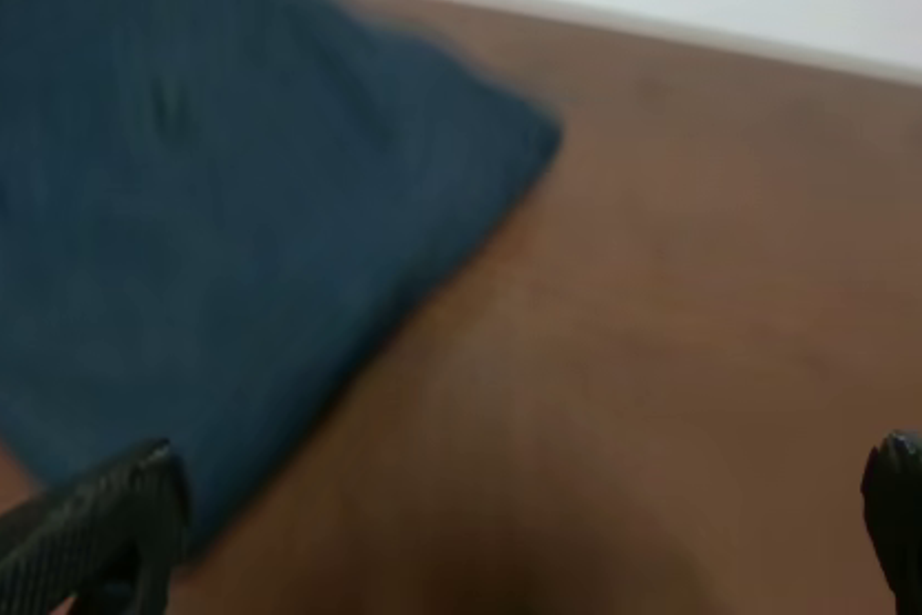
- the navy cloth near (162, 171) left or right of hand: left
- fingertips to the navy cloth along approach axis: 0.153 m
